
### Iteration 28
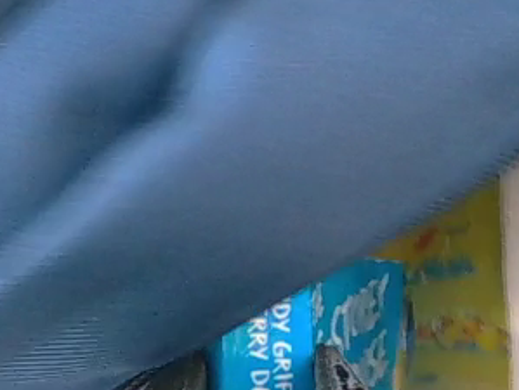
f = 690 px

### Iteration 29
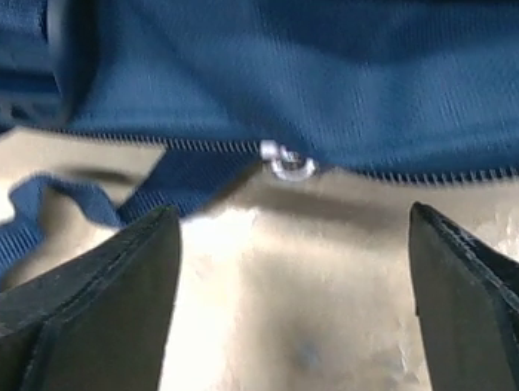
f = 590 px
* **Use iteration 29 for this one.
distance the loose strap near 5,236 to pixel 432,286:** 139 millimeters

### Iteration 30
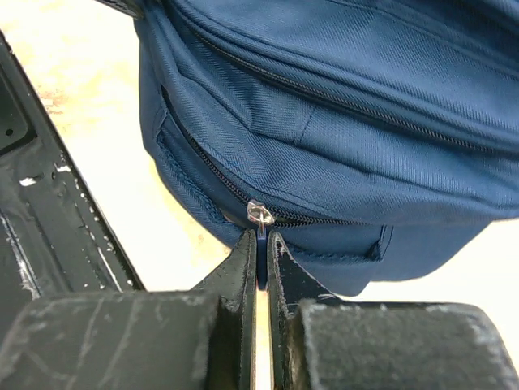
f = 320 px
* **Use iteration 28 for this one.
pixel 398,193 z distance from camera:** 107 millimeters
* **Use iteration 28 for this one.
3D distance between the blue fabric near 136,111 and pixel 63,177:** 15 millimeters
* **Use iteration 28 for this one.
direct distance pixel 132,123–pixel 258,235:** 26 millimeters
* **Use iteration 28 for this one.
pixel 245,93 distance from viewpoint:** 102 millimeters
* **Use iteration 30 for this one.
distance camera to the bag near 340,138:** 128 millimeters
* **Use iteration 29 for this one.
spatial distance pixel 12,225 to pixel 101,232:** 29 millimeters
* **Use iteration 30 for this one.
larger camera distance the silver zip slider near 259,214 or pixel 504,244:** Pixel 504,244
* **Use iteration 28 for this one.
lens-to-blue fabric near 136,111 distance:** 107 millimeters
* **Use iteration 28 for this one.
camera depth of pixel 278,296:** 109 millimeters
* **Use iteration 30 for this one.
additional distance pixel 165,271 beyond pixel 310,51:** 120 millimeters
